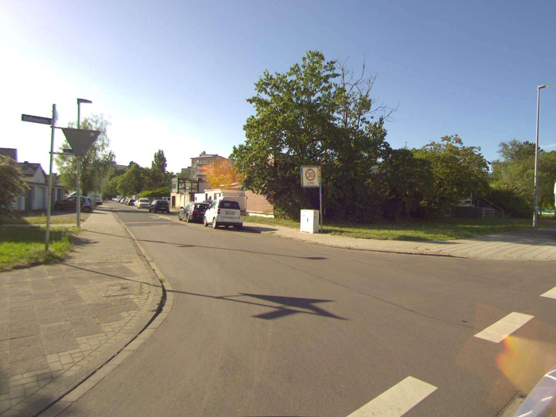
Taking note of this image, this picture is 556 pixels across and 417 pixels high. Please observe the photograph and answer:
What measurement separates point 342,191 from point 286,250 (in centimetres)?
1013

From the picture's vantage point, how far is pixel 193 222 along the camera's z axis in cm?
2275

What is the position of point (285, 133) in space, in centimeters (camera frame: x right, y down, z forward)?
(49, -486, 2312)

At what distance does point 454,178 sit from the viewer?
25.2m

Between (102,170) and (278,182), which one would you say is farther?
(102,170)

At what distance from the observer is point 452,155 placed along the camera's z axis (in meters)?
23.7

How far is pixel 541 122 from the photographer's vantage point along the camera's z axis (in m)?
21.4

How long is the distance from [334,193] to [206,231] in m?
7.50

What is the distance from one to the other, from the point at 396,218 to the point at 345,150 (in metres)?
5.94

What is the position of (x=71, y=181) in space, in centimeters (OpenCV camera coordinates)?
(-2795, -345, 4667)

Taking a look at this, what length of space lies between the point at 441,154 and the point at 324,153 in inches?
355

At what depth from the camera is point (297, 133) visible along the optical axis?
881 inches

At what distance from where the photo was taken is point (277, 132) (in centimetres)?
1976

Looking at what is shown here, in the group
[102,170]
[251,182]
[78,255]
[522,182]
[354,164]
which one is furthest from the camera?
[102,170]

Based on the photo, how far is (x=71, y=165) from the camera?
4645 centimetres

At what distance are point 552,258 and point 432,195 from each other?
12.7 meters

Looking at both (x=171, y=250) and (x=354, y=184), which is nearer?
(x=171, y=250)

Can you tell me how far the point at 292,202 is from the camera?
23.2m

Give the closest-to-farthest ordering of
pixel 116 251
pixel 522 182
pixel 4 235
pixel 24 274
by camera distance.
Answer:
pixel 24 274 < pixel 116 251 < pixel 4 235 < pixel 522 182

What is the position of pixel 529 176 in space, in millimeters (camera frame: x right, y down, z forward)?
(23040, -2816, 31538)

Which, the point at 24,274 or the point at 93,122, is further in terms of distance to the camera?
the point at 93,122

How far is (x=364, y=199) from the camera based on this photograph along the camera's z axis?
74.9 feet

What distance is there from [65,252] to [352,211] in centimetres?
1988
